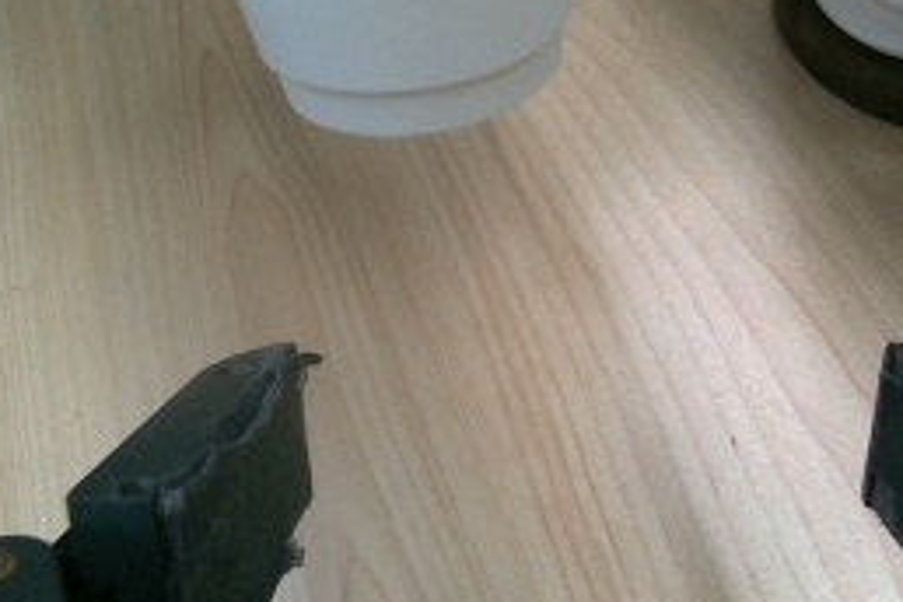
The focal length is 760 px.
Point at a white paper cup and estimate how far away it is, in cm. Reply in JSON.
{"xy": [400, 15], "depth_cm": 12.3}
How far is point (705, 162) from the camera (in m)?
0.211
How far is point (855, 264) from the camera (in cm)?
19.2
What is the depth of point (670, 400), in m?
0.185
